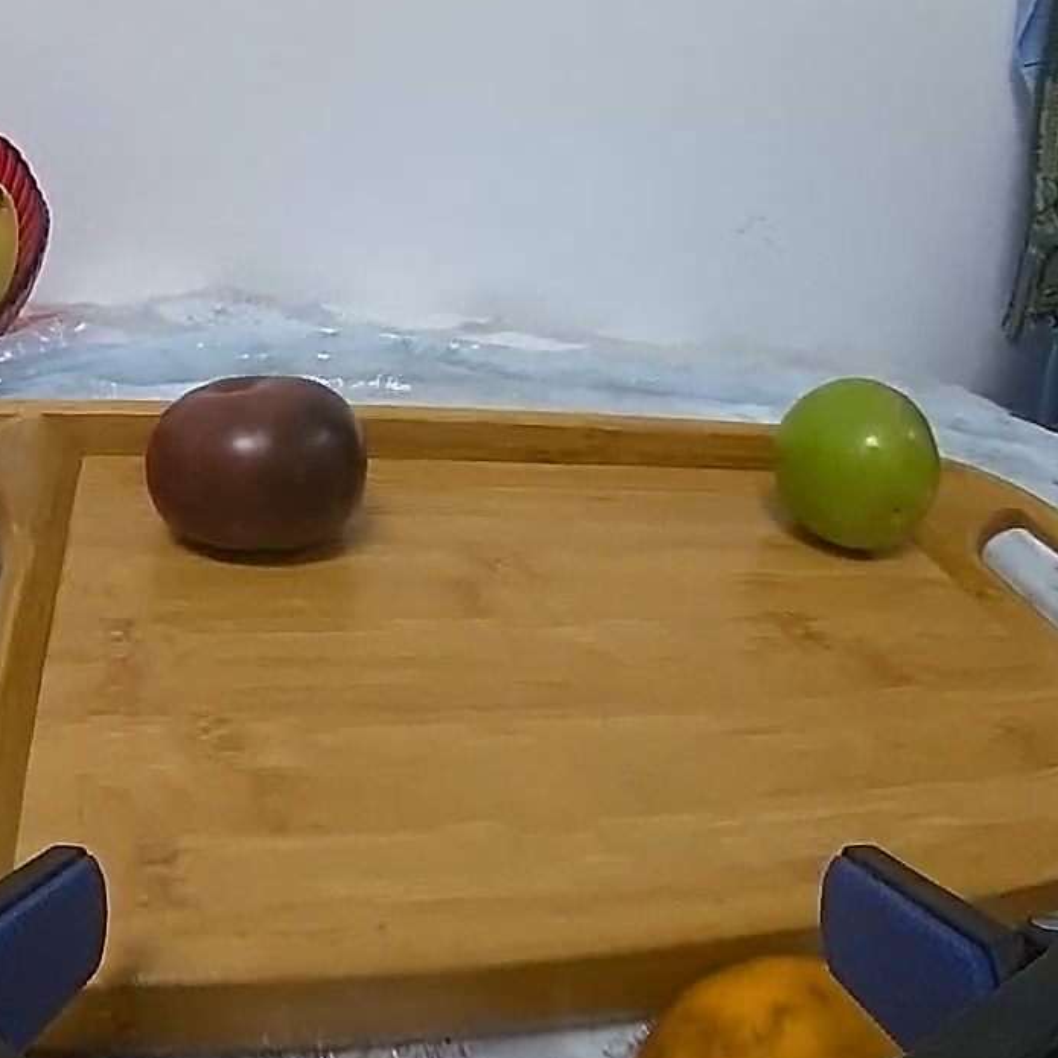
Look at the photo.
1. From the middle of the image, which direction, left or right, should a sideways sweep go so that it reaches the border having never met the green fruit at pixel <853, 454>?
left
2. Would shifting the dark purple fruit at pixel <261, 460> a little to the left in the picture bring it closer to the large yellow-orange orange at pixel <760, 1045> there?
no
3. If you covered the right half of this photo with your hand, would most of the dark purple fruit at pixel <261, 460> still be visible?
yes
